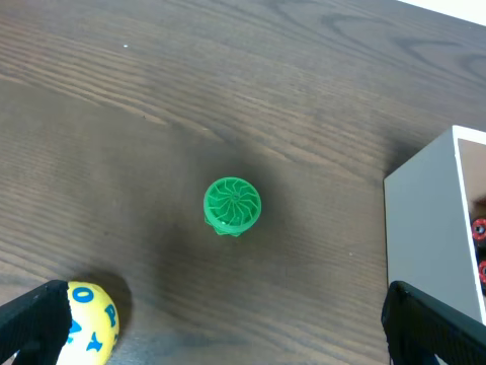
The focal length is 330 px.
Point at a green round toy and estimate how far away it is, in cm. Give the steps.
Pixel: (232, 198)
Endpoints: (232, 177), (232, 234)
Span in the image = 234 - 177 = 57 px
Actual span ~ 5.2 cm
Depth = focal length * actual span / span in the image = 330 * 5.2 / 57 = 30.1 cm
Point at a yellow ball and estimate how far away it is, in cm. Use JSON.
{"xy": [88, 348], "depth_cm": 20.3}
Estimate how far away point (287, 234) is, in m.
0.315
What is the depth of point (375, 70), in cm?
43.2
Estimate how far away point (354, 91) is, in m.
0.410
